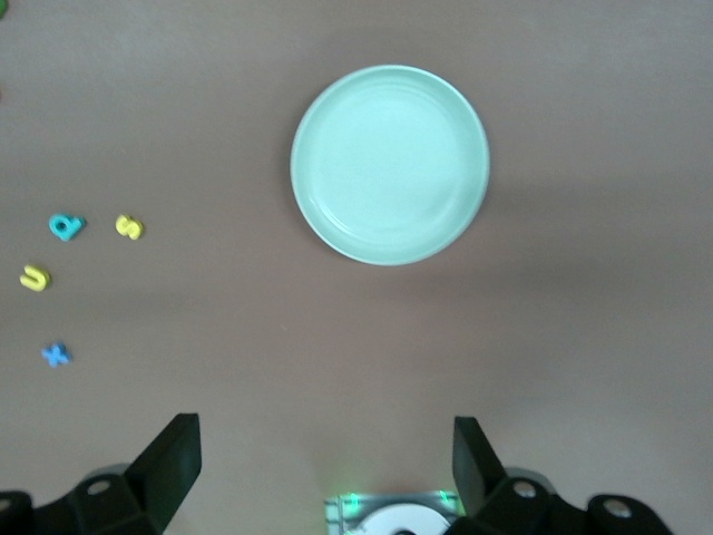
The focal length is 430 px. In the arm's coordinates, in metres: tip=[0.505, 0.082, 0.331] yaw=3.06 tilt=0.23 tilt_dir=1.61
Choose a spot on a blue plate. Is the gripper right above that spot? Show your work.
Blue plate: pixel (390, 166)
Going straight down, the gripper lands at: (337, 223)
Error right in the image: about 0.057 m
Error up in the image: about 0.059 m
Image right, in the arm's axes = (cos(yaw), sin(yaw)) = (cos(3.06), sin(3.06)) = (-0.997, 0.082)
Image up, in the arm's axes = (-sin(yaw), cos(yaw)) = (-0.082, -0.997)
Move = error right * image right + error up * image up = 0.057 * (-0.997, 0.082) + 0.059 * (-0.082, -0.997) = (-0.062, -0.054) m
New position = tip + move = (0.505, 0.082) + (-0.062, -0.054) = (0.443, 0.028) m
Distance to move = sqrt((-0.062)^2 + (-0.054)^2) = 0.082 m
Lined up (within 0.02 m)? 0.082 >= 0.02, so no
